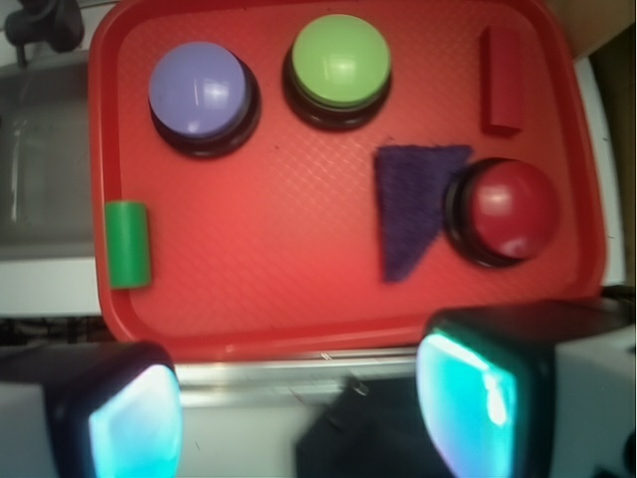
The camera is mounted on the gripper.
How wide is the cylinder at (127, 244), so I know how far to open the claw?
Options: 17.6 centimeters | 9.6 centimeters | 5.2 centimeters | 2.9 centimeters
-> 2.9 centimeters
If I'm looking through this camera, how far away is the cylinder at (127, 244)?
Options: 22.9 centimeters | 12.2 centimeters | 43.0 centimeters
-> 22.9 centimeters
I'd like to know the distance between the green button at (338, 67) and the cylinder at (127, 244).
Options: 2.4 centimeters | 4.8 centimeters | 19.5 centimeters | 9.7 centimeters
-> 19.5 centimeters
